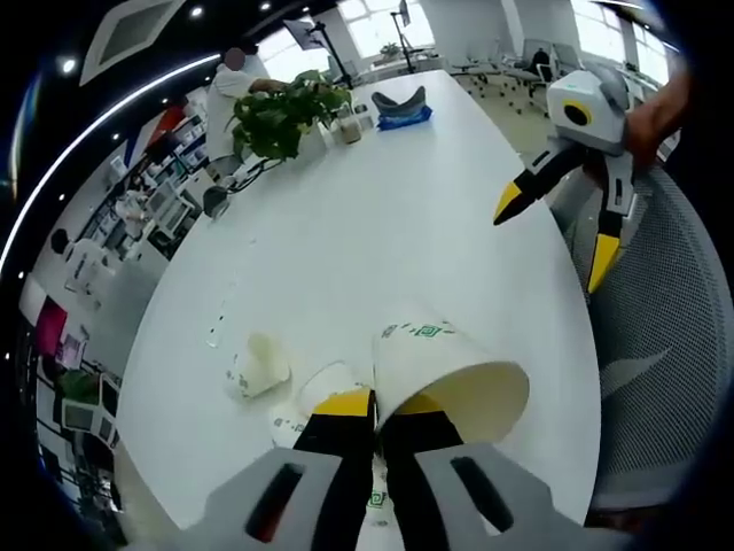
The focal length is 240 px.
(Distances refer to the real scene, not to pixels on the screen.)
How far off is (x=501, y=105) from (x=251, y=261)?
12.046 ft

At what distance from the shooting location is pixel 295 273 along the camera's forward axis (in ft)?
1.342

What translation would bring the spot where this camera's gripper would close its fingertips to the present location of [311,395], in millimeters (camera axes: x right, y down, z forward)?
(-54, 60, 78)

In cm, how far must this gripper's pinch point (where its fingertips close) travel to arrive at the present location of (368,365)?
15.7

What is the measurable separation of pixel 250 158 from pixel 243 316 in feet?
3.556

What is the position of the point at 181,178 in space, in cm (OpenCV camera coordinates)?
(-302.4, -154.8, 273.1)

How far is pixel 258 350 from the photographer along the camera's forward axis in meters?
0.278

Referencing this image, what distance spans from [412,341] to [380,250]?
273mm

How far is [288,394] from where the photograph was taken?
28.0 centimetres

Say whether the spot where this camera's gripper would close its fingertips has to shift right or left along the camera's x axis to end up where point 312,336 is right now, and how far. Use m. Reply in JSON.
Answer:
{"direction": "left", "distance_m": 0.081}

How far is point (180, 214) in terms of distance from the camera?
211.4cm

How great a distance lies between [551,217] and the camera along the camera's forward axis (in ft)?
0.974

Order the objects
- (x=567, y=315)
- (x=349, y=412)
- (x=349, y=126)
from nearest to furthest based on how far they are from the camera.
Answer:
1. (x=349, y=412)
2. (x=567, y=315)
3. (x=349, y=126)

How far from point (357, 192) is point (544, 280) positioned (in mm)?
394

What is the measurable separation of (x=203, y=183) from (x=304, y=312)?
3186 millimetres

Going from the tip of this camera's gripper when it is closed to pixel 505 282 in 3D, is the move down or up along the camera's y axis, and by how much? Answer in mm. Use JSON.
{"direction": "up", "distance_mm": 42}

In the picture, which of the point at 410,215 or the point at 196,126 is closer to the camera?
the point at 410,215

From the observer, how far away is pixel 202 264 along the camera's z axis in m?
0.586

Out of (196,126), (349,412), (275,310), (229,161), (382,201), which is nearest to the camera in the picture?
(349,412)

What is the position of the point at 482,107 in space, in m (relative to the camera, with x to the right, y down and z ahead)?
(1.497, -2.309, 2.484)

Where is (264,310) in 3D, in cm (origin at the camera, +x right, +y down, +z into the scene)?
(-18.5, 5.8, 38.4)

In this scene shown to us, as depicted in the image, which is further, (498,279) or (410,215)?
(410,215)

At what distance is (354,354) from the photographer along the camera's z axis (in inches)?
11.29

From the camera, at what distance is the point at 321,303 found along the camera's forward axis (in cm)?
35.1

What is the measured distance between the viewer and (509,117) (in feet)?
6.986

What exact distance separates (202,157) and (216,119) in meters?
4.415

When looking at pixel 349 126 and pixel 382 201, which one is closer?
pixel 382 201
